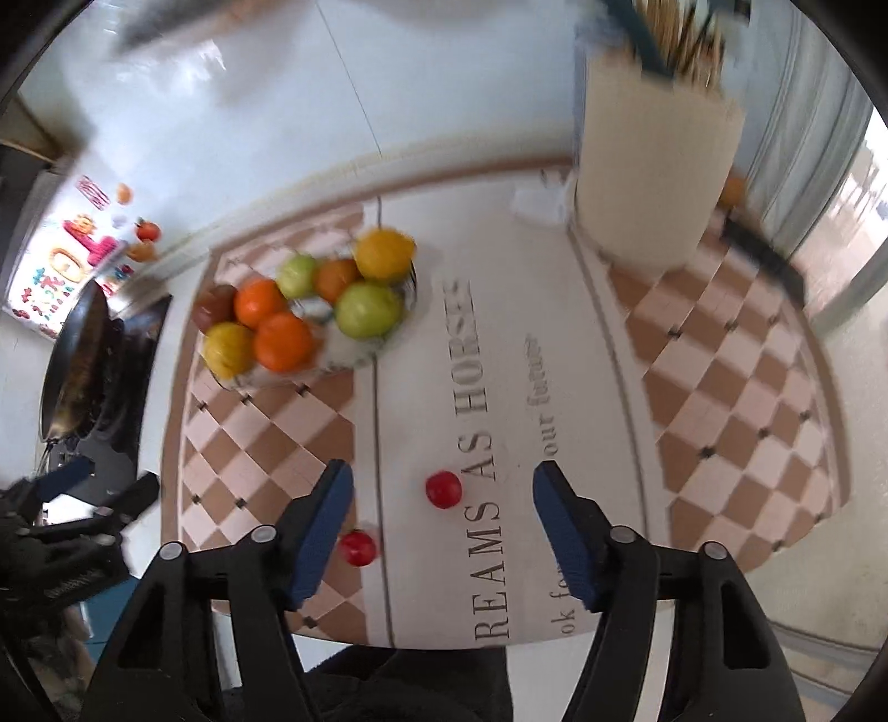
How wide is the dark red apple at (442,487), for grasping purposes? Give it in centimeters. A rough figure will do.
Somewhere near 3 cm.
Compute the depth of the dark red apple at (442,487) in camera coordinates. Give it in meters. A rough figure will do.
Its depth is about 0.26 m.
